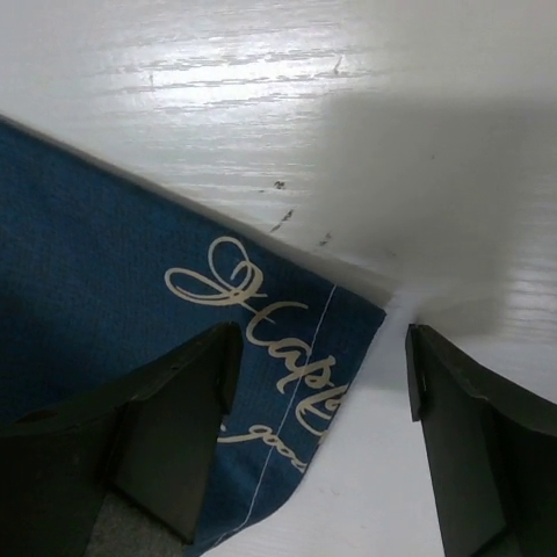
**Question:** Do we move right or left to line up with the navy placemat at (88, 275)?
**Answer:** Confirmed: left.

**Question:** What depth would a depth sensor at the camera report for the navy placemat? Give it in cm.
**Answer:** I'd say 16.4 cm.

